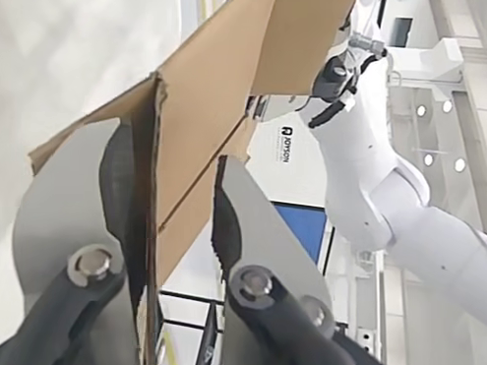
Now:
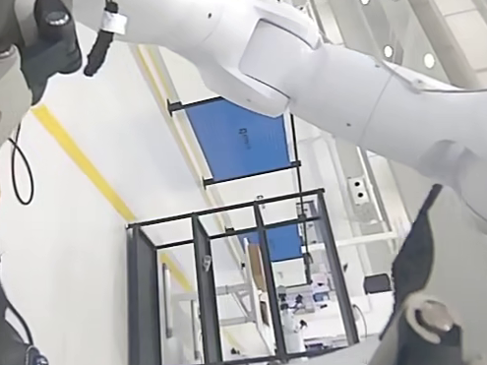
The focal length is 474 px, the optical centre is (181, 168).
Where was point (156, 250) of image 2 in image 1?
[163, 323]
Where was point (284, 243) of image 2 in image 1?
out of view
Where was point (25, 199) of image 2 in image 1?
hidden
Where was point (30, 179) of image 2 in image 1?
hidden
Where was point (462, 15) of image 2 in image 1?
out of view
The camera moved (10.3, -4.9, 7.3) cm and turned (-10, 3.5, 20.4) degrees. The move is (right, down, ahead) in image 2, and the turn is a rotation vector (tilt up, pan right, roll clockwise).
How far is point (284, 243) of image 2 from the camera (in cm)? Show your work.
Match in image 1: out of view, so can't triangulate
Estimated depth ≈ 361.9 cm
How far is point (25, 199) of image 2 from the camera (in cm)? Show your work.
Match in image 1: hidden, so can't triangulate
Estimated depth ≈ 167.3 cm
